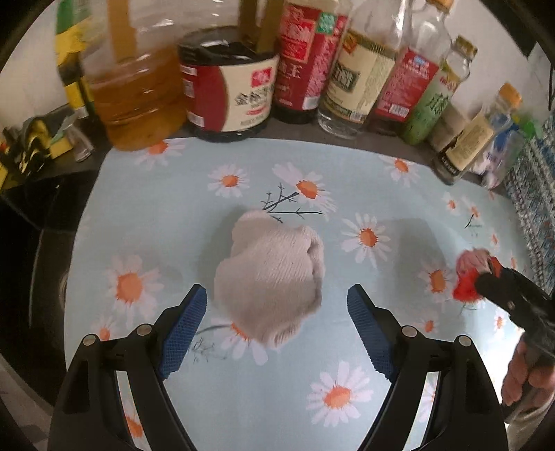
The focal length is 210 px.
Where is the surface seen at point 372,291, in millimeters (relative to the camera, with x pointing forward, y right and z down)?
(172, 83, 53)

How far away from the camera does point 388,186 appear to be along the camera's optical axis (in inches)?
8.82

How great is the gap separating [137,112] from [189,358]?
238mm

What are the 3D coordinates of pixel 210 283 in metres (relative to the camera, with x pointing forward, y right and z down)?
(0.157, -0.053, 0.040)

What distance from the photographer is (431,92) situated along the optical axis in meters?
0.184

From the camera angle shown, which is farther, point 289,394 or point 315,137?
point 315,137

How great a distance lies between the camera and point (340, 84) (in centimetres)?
17.9

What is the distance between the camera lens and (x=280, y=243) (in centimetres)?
12.6

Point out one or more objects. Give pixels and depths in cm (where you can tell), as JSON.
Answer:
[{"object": "wrapper", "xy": [468, 274]}, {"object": "daisy-print mat", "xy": [347, 180], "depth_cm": 21.7}, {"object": "crumpled white tissue wad", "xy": [270, 274], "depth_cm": 11.7}]

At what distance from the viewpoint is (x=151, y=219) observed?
17.0cm

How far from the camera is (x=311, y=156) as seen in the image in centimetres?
22.3

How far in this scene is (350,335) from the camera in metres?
0.155

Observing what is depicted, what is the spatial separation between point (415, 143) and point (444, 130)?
61 mm

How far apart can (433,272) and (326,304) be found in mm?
135

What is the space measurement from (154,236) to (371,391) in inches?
9.20

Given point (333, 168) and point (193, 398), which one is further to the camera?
point (333, 168)

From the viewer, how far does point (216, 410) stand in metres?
0.117

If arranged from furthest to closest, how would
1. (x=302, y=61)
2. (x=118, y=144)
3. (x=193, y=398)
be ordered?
(x=118, y=144), (x=302, y=61), (x=193, y=398)
